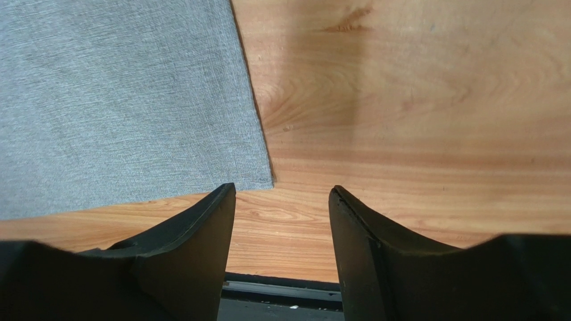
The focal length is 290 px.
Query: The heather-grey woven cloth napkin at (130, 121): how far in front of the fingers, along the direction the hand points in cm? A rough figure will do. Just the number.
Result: 6
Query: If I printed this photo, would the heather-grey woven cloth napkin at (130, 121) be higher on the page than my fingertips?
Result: yes
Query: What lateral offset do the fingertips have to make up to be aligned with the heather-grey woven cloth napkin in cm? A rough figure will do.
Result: left by 10
